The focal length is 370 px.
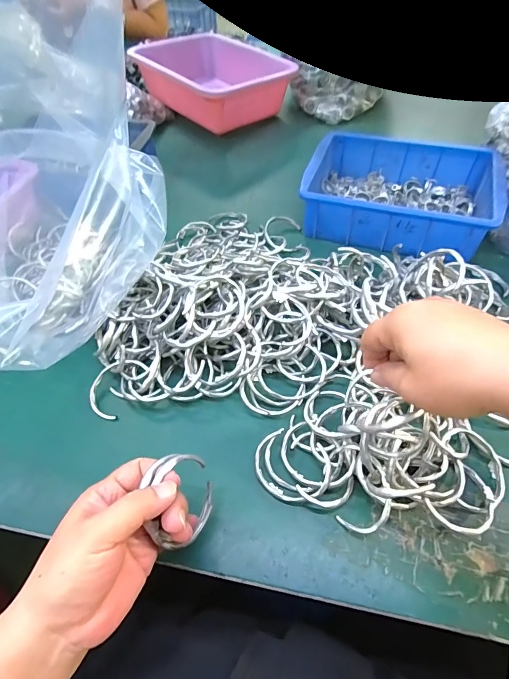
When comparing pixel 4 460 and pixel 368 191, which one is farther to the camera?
pixel 368 191

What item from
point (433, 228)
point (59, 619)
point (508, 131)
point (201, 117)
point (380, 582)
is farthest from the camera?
point (201, 117)

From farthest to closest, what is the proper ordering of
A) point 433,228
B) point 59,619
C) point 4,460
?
point 433,228 > point 4,460 > point 59,619

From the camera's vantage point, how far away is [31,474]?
1.127ft

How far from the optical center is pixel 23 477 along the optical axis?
0.342 metres

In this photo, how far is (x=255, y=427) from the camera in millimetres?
365

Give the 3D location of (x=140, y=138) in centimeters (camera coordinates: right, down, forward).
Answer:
(-18.1, -31.9, 59.2)

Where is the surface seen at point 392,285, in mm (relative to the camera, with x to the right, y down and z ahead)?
(142, -56, 382)

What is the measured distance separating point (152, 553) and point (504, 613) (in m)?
0.258

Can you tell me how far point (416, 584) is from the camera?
281 mm

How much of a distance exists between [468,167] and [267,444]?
48.5 centimetres

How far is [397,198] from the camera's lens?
0.536 metres

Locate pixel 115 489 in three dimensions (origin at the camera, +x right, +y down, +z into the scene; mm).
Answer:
(-96, 104, 258)

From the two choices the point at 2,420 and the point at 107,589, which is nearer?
the point at 107,589

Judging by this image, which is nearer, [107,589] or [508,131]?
[107,589]

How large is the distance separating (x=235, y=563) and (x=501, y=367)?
24.2 cm

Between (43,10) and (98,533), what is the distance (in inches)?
54.37

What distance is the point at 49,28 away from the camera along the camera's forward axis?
1.055m

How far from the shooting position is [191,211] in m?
0.591

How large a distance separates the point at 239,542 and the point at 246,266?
0.885ft

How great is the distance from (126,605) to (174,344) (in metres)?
0.206

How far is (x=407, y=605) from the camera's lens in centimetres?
27.6

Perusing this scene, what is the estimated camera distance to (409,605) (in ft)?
0.903
